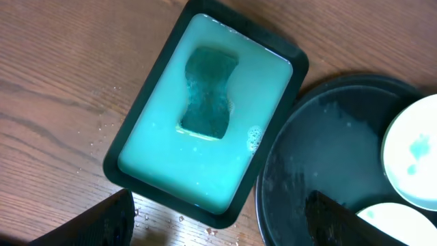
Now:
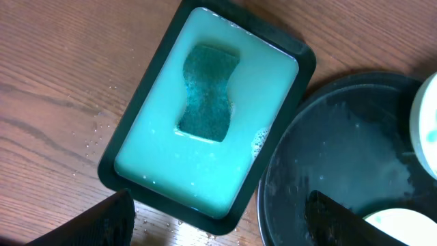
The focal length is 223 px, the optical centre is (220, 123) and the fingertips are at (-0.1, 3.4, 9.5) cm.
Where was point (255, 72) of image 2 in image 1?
[252, 73]
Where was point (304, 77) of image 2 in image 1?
[297, 79]
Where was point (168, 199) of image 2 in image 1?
[170, 195]
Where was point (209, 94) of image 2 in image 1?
[210, 93]
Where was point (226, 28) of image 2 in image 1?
[225, 33]
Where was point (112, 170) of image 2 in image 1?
[116, 167]
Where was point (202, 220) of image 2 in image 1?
[202, 216]
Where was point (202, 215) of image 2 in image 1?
[202, 211]
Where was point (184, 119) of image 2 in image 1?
[186, 118]
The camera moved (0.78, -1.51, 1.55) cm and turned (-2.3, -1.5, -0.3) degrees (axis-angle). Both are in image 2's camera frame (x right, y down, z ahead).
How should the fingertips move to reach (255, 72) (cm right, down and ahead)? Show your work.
Match in image 1: (252, 73)
Lens distortion: small
Without the rotation = (252, 73) rotated by (2.3, 1.5, 0.3) degrees = (259, 63)
Disparity in y = 63 - 72 = -9 px, too small to triangulate
Depth ≈ 31.0 cm
Right of the camera = (x - centre x) × depth / focal length = (255 - 220) × 31.0 / 223 = 4.9 cm
Down from the camera = (y - centre y) × depth / focal length = (72 - 123) × 31.0 / 223 = -7.1 cm
From the fingertips = (right, down, depth) - fingertips = (4.9, -7.1, 31.0) - (-0.1, 3.4, 9.5) = (5.0, -10.5, 21.5) cm
Between the fingers? no
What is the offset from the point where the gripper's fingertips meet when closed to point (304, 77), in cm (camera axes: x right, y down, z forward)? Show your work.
Match in image 1: (297, 79)
Lens distortion: small
Without the rotation = (297, 79) rotated by (2.3, 1.5, 0.3) degrees = (305, 70)
Disparity in y = 70 - 77 = -7 px, too small to triangulate
Depth ≈ 30.1 cm
Right of the camera = (x - centre x) × depth / focal length = (304 - 220) × 30.1 / 223 = 11.3 cm
Down from the camera = (y - centre y) × depth / focal length = (77 - 123) × 30.1 / 223 = -6.2 cm
From the fingertips = (right, down, depth) - fingertips = (11.3, -6.2, 30.1) - (-0.1, 3.4, 9.5) = (11.4, -9.6, 20.6) cm
Between the fingers? no
